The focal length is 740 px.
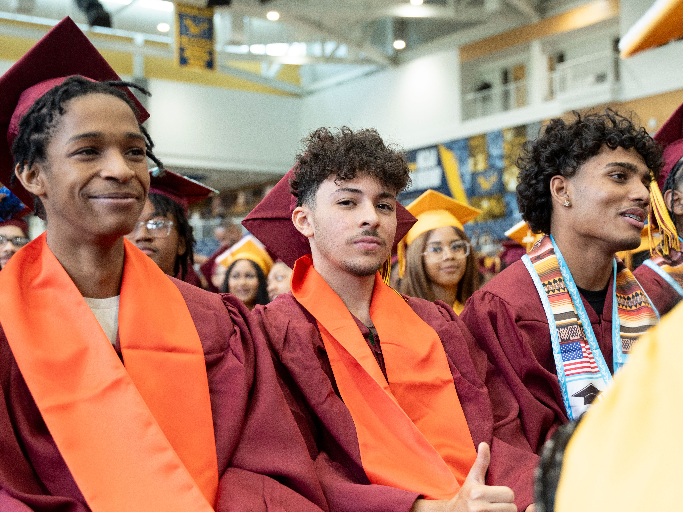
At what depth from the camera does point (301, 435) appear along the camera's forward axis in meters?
2.13

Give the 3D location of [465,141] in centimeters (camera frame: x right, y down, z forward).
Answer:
(294, -272, 1761)

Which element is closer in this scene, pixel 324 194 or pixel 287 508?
pixel 287 508

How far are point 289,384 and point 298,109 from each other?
20.6 metres

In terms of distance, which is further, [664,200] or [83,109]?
[664,200]

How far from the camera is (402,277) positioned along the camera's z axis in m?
5.21

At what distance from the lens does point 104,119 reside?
2048 millimetres

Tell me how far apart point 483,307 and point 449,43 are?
53.8 feet

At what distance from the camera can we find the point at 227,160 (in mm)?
20784

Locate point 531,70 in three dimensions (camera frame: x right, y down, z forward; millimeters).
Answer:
(4236, -4140, 16639)

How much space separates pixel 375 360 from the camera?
2.42 meters

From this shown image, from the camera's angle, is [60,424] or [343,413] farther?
[343,413]

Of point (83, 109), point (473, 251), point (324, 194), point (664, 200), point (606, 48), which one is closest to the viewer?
point (83, 109)

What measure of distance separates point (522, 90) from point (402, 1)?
3.45 meters

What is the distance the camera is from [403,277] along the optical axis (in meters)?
5.21

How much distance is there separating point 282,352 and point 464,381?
632mm

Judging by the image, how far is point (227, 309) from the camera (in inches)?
91.1

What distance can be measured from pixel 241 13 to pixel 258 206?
1426 centimetres

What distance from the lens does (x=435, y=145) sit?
18.3m

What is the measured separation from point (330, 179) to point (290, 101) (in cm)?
1992

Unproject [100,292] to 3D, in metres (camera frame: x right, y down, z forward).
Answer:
(-0.69, 0.10, 2.10)

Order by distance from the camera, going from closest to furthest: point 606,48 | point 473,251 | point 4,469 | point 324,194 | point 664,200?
1. point 4,469
2. point 324,194
3. point 664,200
4. point 473,251
5. point 606,48

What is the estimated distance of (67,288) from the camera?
198 centimetres
